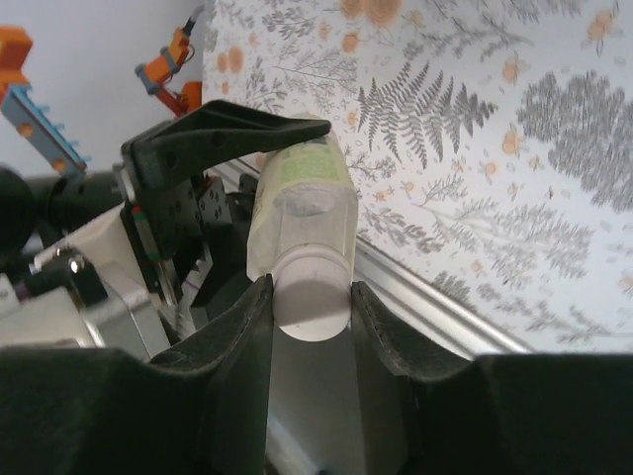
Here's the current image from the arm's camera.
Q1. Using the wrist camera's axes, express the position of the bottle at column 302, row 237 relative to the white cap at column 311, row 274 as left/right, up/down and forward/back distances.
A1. Left: 0.2 inches, then up: 0.5 inches, then forward: 1.0 inches.

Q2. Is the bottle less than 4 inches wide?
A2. Yep.

